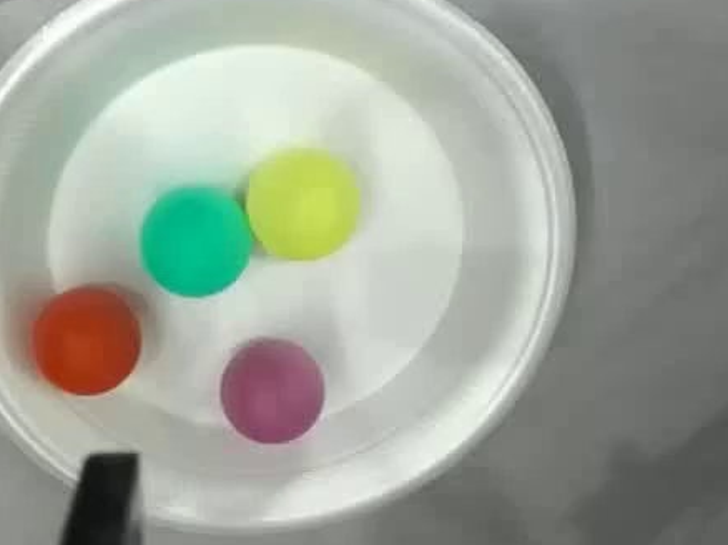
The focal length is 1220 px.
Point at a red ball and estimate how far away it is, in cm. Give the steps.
Position in the image: (85, 331)
Edges: (32, 340), (140, 340)
Size in pixels = 140 - 32 = 108 px
Real size ≈ 3.9 cm
Distance from the camera = focal length * real size / size in pixels = 1220 * 3.9 / 108 = 44.1 cm
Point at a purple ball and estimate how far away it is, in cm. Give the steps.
Position in the image: (270, 378)
Edges: (220, 390), (323, 390)
Size in pixels = 323 - 220 = 103 px
Real size ≈ 3.9 cm
Distance from the camera = focal length * real size / size in pixels = 1220 * 3.9 / 103 = 46.2 cm
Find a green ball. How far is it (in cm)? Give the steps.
Position in the image: (196, 236)
Edges: (140, 241), (251, 241)
Size in pixels = 251 - 140 = 111 px
Real size ≈ 3.9 cm
Distance from the camera = focal length * real size / size in pixels = 1220 * 3.9 / 111 = 42.9 cm
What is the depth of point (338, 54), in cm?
41.8
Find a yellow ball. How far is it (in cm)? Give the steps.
Position in the image: (300, 190)
Edges: (246, 203), (359, 203)
Size in pixels = 359 - 246 = 113 px
Real size ≈ 3.9 cm
Distance from the camera = focal length * real size / size in pixels = 1220 * 3.9 / 113 = 42.1 cm
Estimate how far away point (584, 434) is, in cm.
50.6
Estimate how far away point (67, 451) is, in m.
0.471
